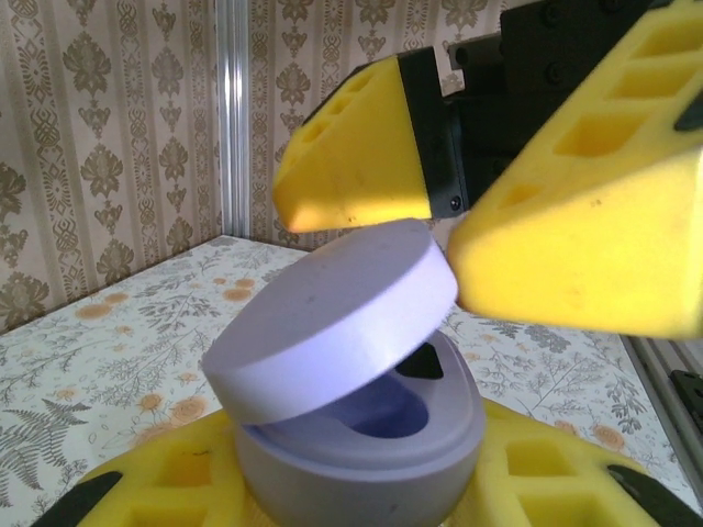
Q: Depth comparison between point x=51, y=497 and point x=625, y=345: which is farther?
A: point x=625, y=345
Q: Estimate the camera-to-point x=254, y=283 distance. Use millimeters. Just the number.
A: 660
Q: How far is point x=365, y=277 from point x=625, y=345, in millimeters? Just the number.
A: 640
